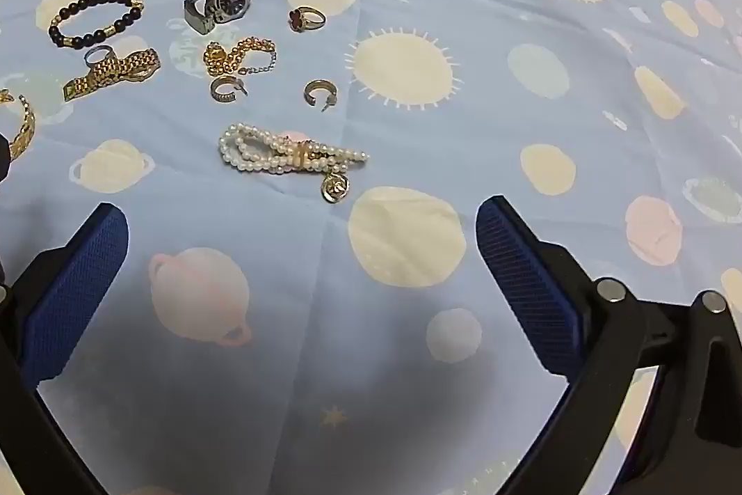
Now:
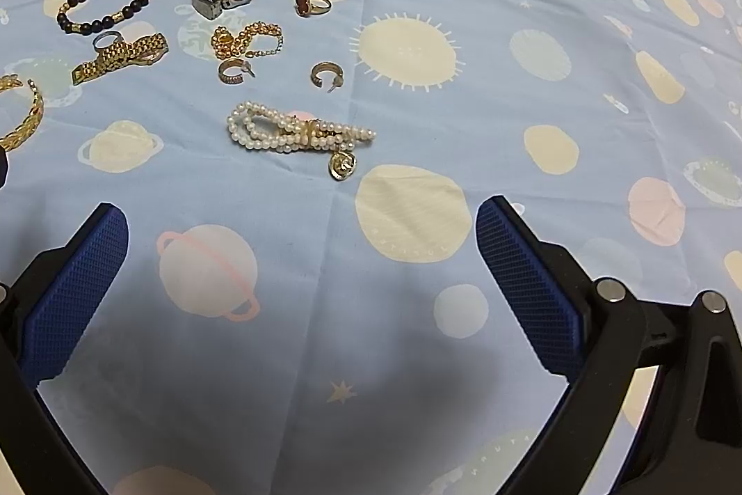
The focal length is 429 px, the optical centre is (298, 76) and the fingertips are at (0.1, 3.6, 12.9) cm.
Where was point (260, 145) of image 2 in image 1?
[252, 166]
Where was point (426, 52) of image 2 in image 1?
[422, 69]
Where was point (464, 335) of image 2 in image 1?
[457, 359]
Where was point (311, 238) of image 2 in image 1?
[304, 263]
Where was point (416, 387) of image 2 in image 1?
[407, 409]
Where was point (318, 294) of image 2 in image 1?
[310, 320]
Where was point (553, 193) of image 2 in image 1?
[549, 215]
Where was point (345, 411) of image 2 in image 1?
[337, 434]
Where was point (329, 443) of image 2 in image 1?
[321, 465]
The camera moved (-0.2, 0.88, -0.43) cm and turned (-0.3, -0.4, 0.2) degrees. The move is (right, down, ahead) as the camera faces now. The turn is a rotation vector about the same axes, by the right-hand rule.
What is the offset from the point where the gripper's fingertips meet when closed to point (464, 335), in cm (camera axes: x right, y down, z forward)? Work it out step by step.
In image 1: (457, 359)
Lens distortion: too large to triangulate
Depth by eye ≈ 14.0 cm
Right of the camera ≈ 6.7 cm
Down from the camera ≈ 10.4 cm
From the fingertips = (right, down, depth) - fingertips = (6.7, 10.4, 14.0) - (0.1, 3.6, 12.9) = (6.6, 6.8, 1.1) cm
Between the fingers? no
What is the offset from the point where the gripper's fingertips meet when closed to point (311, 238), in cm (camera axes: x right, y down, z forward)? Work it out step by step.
In image 1: (304, 263)
Lens distortion: too large to triangulate
Depth by eye ≈ 17.4 cm
Right of the camera ≈ 0.6 cm
Down from the camera ≈ 6.9 cm
From the fingertips = (right, down, depth) - fingertips = (0.6, 6.9, 17.4) - (0.1, 3.6, 12.9) = (0.5, 3.3, 4.5) cm
Between the fingers? no
